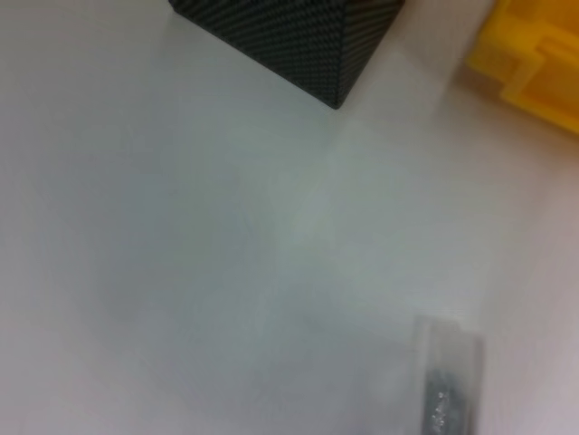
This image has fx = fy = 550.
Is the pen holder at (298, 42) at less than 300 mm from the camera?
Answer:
yep
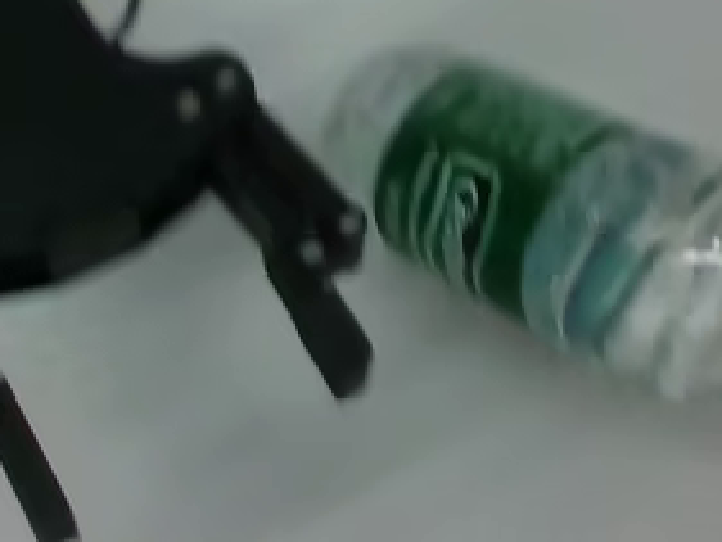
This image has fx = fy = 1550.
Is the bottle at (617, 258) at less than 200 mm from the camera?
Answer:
nope
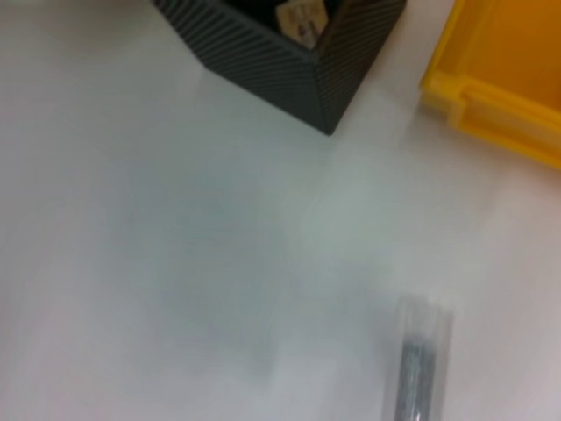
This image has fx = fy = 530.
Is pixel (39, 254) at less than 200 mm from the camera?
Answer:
nope
